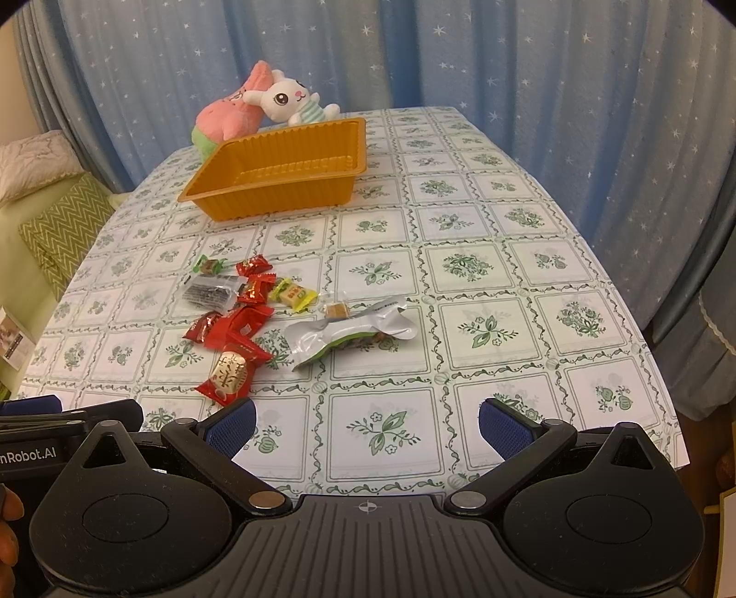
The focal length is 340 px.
Prompt: Which has the lower depth value, pixel (301,136) or pixel (462,471)?
Response: pixel (462,471)

Prompt: dist pixel (227,362) to pixel (462,471)?
Response: around 0.205 meters

Prompt: how far away is pixel (131,526) from the camera in this shot
Response: around 0.041 meters

Prompt: Relative to the camera, is pixel (443,82) nearer than pixel (227,362)? Reply YES or NO.
Response: NO

Prompt: Depth-wise, which is further back, pixel (510,93) or pixel (90,367)?
Response: pixel (510,93)

Prompt: Taking depth into account, what's the distance between pixel (131,526) and pixel (443,82)?
Response: around 1.005 meters

